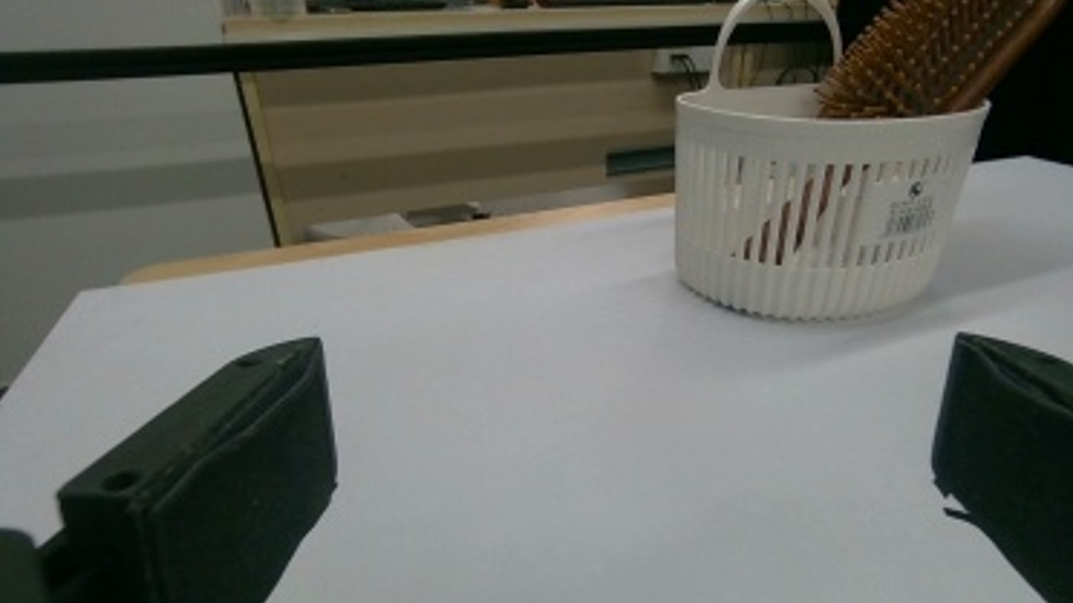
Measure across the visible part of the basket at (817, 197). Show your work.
Real size ≈ 14.2 cm
Edge pixels: (679, 116), (953, 208)
Apparent size = √((953 − 679)² + (208 − 116)²) = 289 px
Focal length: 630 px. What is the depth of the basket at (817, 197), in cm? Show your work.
Depth = focal length × real size / apparent size = 630 × 14.2 / 289 = 31.0 cm
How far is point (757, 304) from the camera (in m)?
0.321
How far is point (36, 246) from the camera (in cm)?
116.9
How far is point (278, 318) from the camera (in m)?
0.337
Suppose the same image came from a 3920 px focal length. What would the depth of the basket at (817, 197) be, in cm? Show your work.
Depth = focal length × real size / apparent size = 3920 × 14.2 / 289 = 192.6 cm
